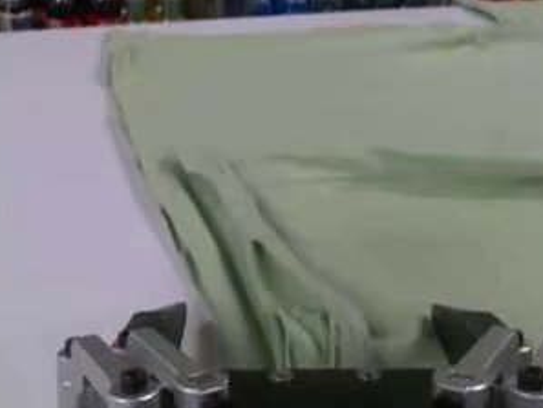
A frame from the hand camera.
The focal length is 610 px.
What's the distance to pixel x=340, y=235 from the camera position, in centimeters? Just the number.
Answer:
28.8
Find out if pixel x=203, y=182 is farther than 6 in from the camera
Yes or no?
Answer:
yes
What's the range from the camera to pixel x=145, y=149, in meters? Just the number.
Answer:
0.325
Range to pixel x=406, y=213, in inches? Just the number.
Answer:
12.1
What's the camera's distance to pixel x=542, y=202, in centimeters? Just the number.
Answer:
32.2
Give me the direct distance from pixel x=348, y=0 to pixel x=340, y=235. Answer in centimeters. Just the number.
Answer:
111.8
